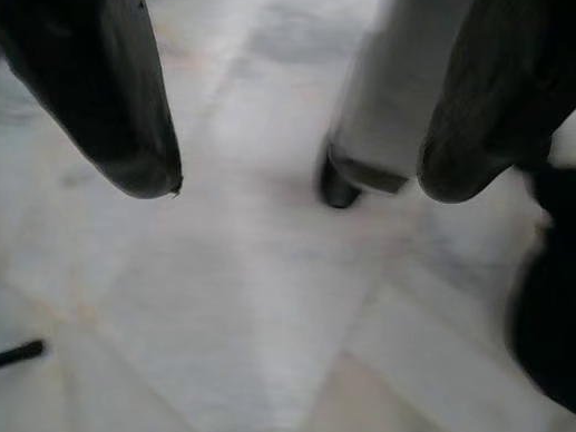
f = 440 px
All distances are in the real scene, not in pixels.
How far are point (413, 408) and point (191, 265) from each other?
349mm
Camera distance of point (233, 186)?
610mm
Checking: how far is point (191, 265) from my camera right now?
600mm
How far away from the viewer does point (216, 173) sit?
613mm
